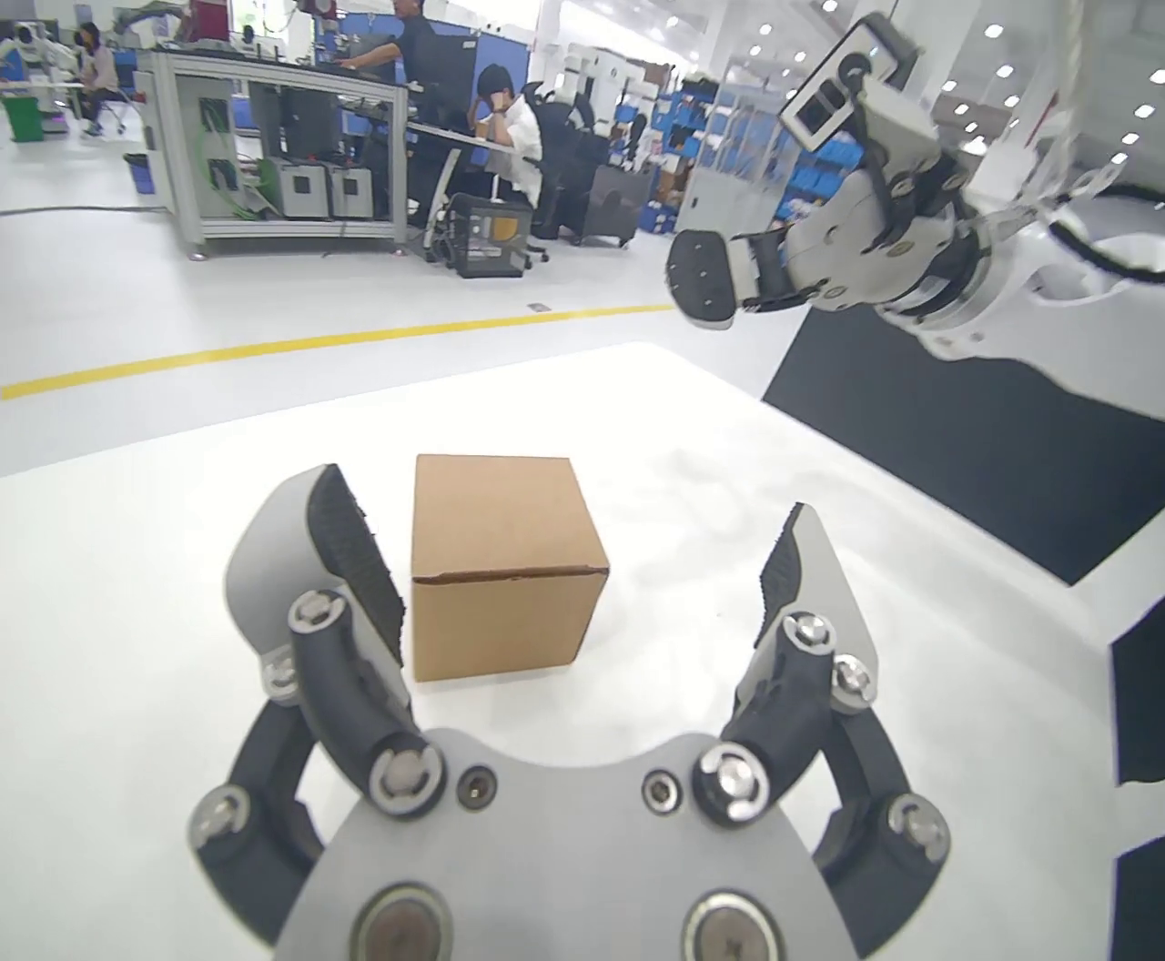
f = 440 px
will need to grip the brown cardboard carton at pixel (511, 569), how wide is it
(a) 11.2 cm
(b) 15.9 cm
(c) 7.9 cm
c
